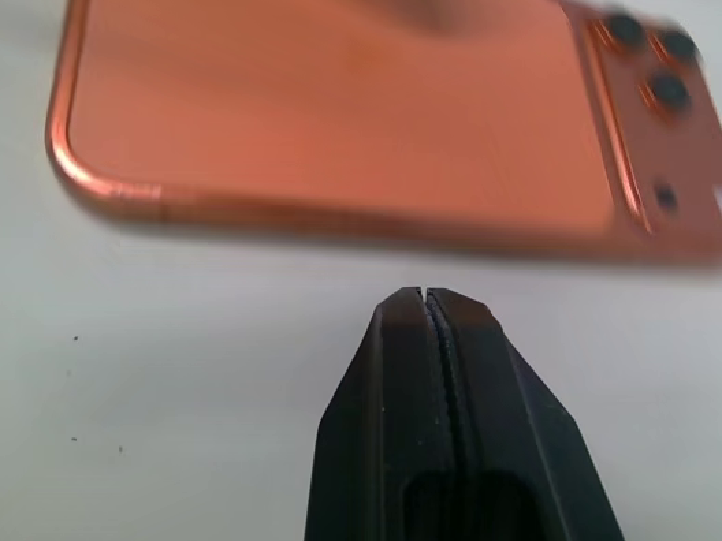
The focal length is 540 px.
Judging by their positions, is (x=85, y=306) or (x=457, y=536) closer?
(x=457, y=536)

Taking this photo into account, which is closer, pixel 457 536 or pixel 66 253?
pixel 457 536

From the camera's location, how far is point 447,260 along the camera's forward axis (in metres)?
0.115

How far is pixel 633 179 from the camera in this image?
5.40 inches

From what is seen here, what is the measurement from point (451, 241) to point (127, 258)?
0.210 feet

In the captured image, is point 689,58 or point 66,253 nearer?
point 66,253

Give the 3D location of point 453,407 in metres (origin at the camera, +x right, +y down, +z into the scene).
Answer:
(0.011, 0.016, 0.064)

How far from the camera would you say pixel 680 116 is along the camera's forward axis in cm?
15.2

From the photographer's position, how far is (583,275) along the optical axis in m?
0.126

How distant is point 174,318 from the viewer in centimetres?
9.4

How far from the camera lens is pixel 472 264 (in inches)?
4.59

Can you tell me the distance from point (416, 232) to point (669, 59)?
111 millimetres

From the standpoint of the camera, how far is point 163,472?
0.282 feet

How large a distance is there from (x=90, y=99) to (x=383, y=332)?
0.071m

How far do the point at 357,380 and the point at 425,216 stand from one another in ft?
0.169

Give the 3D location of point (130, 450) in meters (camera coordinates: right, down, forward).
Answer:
(-0.037, 0.029, 0.087)

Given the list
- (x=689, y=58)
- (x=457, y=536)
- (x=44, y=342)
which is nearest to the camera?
(x=457, y=536)

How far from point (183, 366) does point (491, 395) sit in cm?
5.3

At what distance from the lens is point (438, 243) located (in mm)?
114

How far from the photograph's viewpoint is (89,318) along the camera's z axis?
8.9 cm

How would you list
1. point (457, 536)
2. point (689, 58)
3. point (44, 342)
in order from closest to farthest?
point (457, 536)
point (44, 342)
point (689, 58)

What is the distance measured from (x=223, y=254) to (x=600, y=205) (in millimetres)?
91

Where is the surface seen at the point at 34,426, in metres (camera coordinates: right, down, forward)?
(-0.050, 0.024, 0.084)
